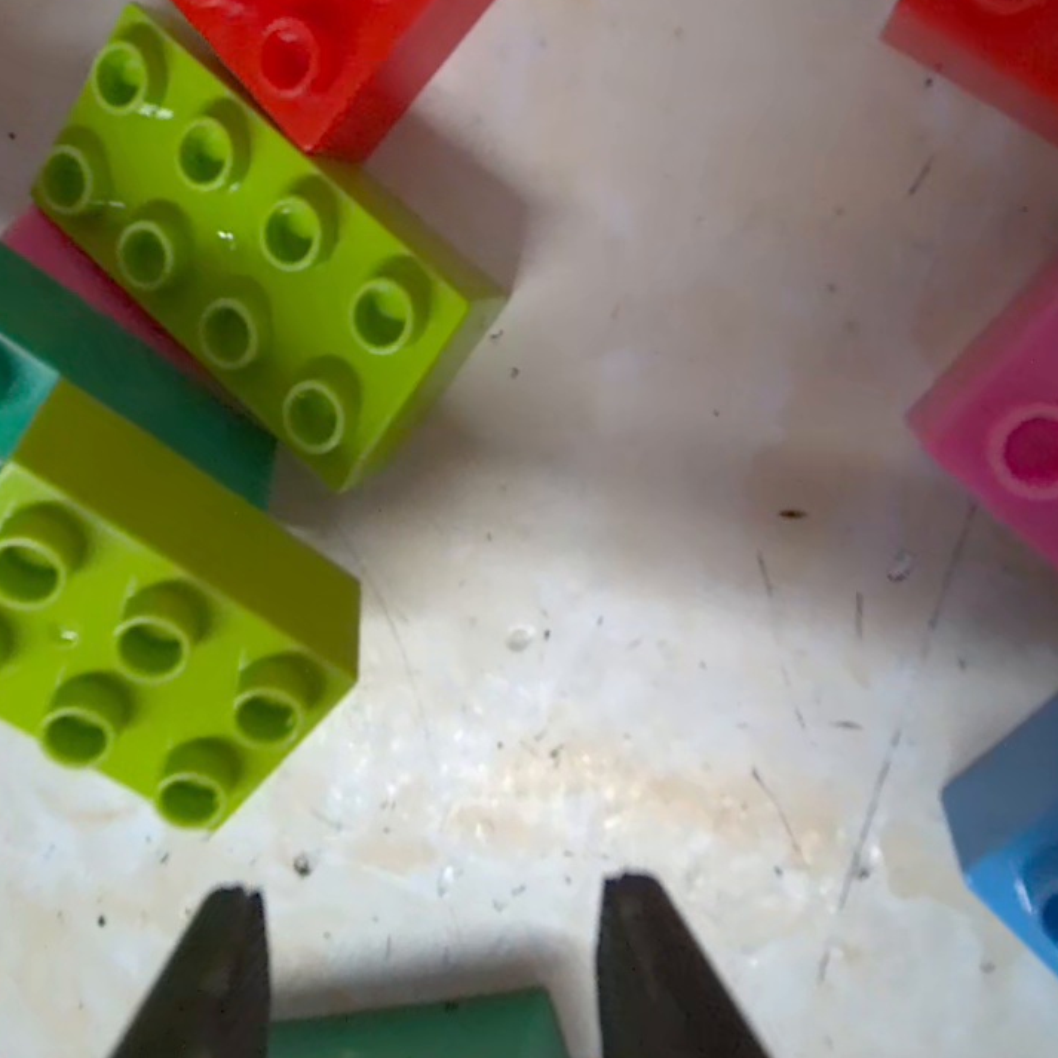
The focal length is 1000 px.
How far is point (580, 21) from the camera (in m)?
0.139
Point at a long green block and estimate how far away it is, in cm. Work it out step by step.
Pixel: (316, 296)
Opposite edges: (76, 105), (432, 401)
Size in pixels = √((432 − 76)² + (401 − 105)²) = 463 px
Physical size ≈ 6.5 cm
Distance = focal length × physical size / size in pixels = 1000 × 6.5 / 463 = 14.0 cm
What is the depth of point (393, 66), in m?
0.133
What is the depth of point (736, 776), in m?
0.144
